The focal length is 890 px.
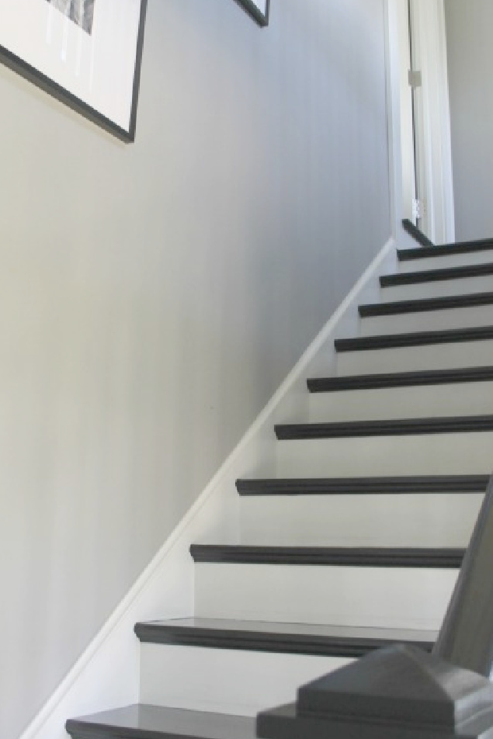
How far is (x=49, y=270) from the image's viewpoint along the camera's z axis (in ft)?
6.33

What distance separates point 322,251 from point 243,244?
0.69m

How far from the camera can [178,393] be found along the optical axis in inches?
93.9

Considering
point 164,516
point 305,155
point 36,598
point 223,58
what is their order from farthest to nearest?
point 305,155, point 223,58, point 164,516, point 36,598

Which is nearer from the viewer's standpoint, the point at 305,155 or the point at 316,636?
the point at 316,636

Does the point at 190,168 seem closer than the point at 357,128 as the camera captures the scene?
Yes

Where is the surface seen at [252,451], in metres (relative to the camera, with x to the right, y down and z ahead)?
(0.02, 0.25, 2.72)

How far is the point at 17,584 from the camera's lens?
5.82 feet

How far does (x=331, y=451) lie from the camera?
8.96 ft

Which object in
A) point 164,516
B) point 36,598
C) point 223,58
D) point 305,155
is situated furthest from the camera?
point 305,155

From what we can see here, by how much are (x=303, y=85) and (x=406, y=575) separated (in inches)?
79.3

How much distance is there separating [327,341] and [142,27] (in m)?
1.45

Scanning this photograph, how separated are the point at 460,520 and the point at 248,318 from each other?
93 cm

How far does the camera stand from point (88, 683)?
1.94 metres

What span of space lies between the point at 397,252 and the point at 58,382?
2.53m

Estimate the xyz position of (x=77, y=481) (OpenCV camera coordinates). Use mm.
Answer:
(-376, 248, 1968)

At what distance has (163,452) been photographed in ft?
7.53

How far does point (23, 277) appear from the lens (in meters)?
1.85

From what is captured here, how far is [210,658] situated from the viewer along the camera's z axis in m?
2.00

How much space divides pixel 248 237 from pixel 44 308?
1.06 m

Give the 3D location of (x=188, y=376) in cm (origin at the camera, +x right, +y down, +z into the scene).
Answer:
(-16, 2, 244)

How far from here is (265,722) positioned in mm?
670
